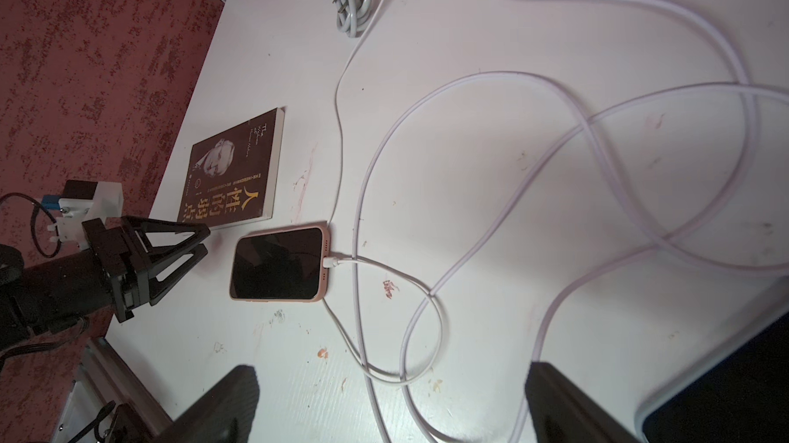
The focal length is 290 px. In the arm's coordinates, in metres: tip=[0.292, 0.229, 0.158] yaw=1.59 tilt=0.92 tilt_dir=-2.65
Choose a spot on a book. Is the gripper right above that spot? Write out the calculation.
Book: at (231, 173)
Going straight down, the gripper lands at: (491, 349)
Offset right in the image ~ -0.339 m
Offset up in the image ~ 0.204 m
Image right, in the arm's axes = (cos(yaw), sin(yaw)) = (cos(1.59), sin(1.59)) = (-0.019, 1.000)
Image up, in the arm's axes = (-sin(yaw), cos(yaw)) = (-1.000, -0.019)
Move = offset right * image right + offset up * image up = -0.339 * (-0.019, 1.000) + 0.204 * (-1.000, -0.019) = (-0.198, -0.343) m
Goal = tip + move = (0.292, 0.229) + (-0.198, -0.343) = (0.094, -0.114) m
Distance to move = sqrt((-0.198)**2 + (-0.343)**2) = 0.396 m
Lined up (within 0.02 m)? 0.396 >= 0.02, so no
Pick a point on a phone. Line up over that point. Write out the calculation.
Phone: at (277, 260)
Going straight down, the gripper lands at: (491, 349)
Offset right in the image ~ -0.226 m
Offset up in the image ~ 0.077 m
Image right, in the arm's axes = (cos(yaw), sin(yaw)) = (cos(1.59), sin(1.59)) = (-0.019, 1.000)
Image up, in the arm's axes = (-sin(yaw), cos(yaw)) = (-1.000, -0.019)
Move = offset right * image right + offset up * image up = -0.226 * (-0.019, 1.000) + 0.077 * (-1.000, -0.019) = (-0.073, -0.227) m
Goal = tip + move = (0.292, 0.229) + (-0.073, -0.227) = (0.219, 0.002) m
Distance to move = sqrt((-0.073)**2 + (-0.227)**2) = 0.238 m
Lined up to begin with (within 0.02 m)? 0.238 >= 0.02, so no
